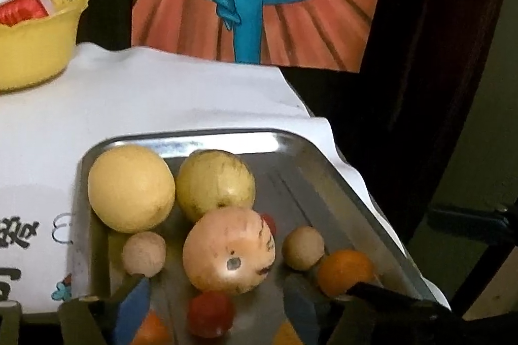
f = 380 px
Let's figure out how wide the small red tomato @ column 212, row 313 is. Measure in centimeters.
about 2.4 centimeters
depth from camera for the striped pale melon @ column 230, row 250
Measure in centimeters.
about 19.0 centimeters
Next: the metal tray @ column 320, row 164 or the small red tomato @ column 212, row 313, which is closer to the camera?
the small red tomato
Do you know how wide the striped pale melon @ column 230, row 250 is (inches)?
about 1.9 inches
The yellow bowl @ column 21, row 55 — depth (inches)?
about 14.7 inches
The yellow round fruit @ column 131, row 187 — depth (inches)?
about 8.6 inches
